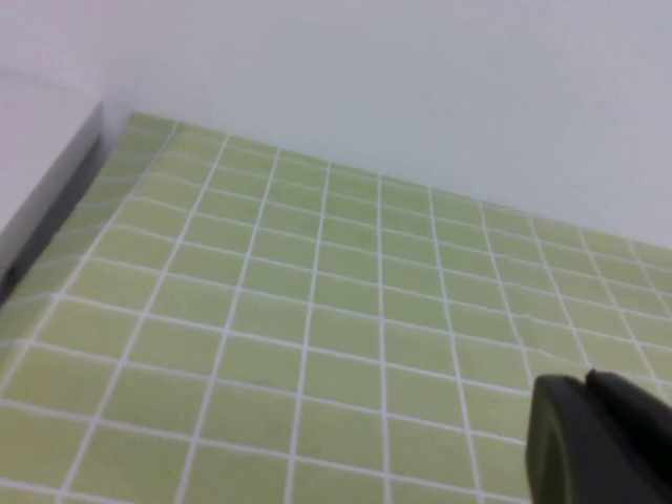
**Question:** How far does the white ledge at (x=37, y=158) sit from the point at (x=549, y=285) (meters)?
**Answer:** 0.388

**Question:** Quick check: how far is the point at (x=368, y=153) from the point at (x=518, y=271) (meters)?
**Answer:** 0.171

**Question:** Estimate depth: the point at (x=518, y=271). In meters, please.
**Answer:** 0.490

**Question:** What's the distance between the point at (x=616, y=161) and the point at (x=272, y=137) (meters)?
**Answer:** 0.304

